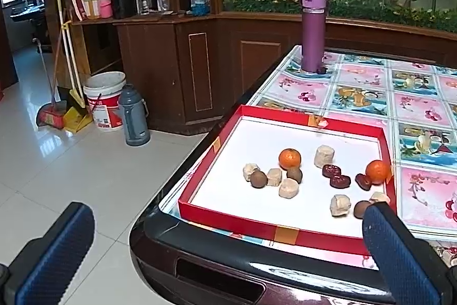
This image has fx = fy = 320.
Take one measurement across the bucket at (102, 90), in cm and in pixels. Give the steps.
True size: about 39.4 cm
Opposite edges: (104, 72), (104, 130)
Apparent size = 130 - 72 = 58 px
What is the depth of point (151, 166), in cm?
171.5
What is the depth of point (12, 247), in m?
1.135
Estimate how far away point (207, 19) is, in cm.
169.7
